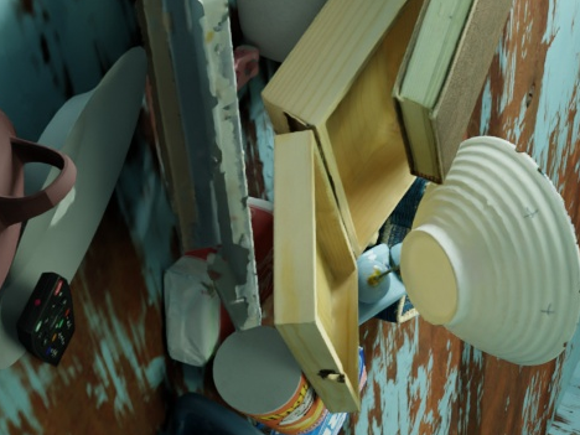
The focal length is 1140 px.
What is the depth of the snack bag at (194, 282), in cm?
80.5
